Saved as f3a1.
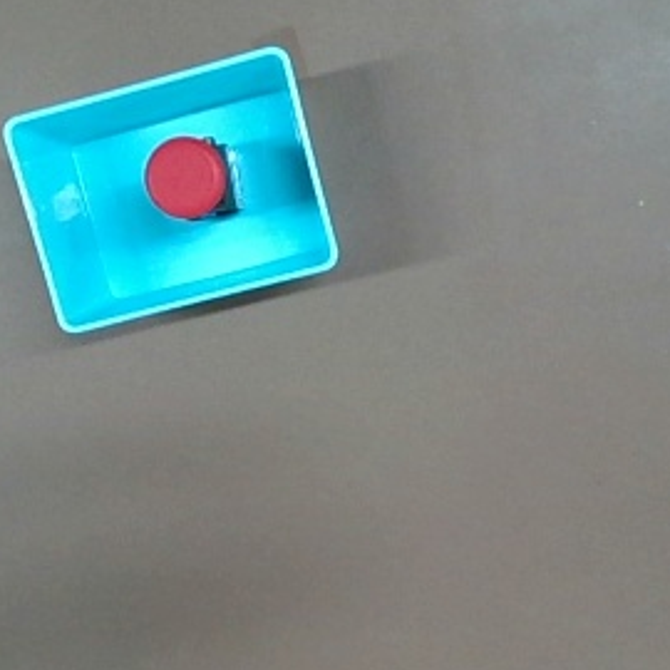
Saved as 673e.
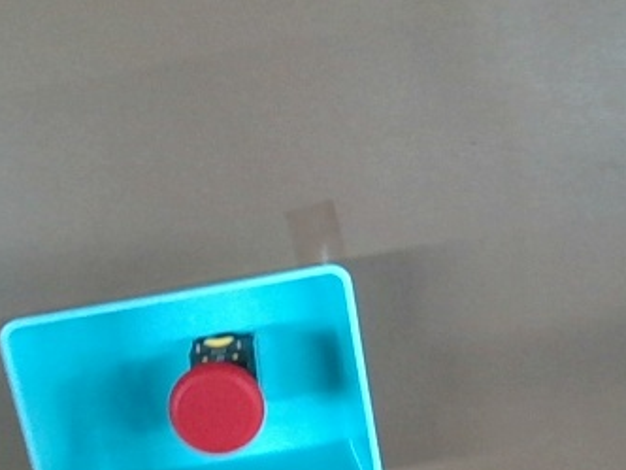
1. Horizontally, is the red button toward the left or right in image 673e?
Left
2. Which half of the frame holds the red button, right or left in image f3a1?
Left
